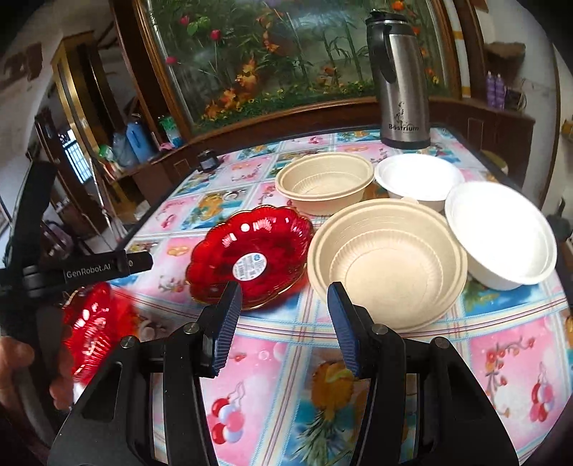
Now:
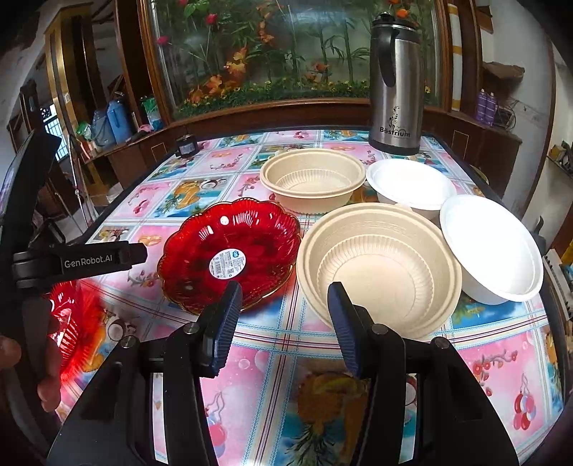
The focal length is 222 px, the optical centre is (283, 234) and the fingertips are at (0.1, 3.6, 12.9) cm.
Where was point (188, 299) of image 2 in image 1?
[215, 300]
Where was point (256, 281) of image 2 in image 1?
[275, 280]
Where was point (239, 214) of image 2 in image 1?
[258, 220]
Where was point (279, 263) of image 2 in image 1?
[295, 263]
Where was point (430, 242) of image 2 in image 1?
[437, 232]
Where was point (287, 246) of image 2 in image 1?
[301, 247]
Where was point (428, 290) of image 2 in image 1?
[438, 279]
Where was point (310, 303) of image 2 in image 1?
[322, 298]
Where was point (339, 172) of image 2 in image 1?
[350, 173]
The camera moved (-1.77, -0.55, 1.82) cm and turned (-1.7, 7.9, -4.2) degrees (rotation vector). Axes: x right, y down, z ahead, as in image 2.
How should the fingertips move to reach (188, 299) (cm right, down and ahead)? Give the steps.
In image 1: (215, 300)
Lens distortion: too large to triangulate
Depth by eye ≈ 19.1 cm
Right of the camera ≈ -9.0 cm
Down from the camera ≈ 6.2 cm
From the fingertips = (right, down, depth) − fingertips = (-9.0, 6.2, 19.1) − (0.1, 3.6, 12.9) = (-9.1, 2.6, 6.2) cm
If I closed now, would that point be between the fingertips? no
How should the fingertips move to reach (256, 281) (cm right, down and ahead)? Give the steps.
In image 1: (275, 280)
Lens distortion: small
With the camera's turn undone = (275, 280) rotated by (1.7, -7.9, 4.2) degrees = (241, 272)
Disparity in x = 241 − 256 = -15 px
Pixels from centre = 241 − 283 = -42 px
Depth = (focal length × move right − pixels from centre × move ahead) ÷ disparity = (222 × (-1.77) − (-42) × 1.82) ÷ (-15) = (-392.94 − (-76.44)) ÷ (-15) = -316.5 ÷ (-15) = 21.1 cm
Right of the camera = (x − centre x) × depth ÷ focal length = (256 − 283) × 21.1 ÷ 222 = -2.6 cm
Down from the camera = (y − centre y) × depth ÷ focal length = (281 − 234) × 21.1 ÷ 222 = 4.5 cm
From the fingertips = (right, down, depth) − fingertips = (-2.6, 4.5, 21.1) − (0.1, 3.6, 12.9) = (-2.7, 0.9, 8.2) cm
If I closed now, would that point be between the fingertips? no
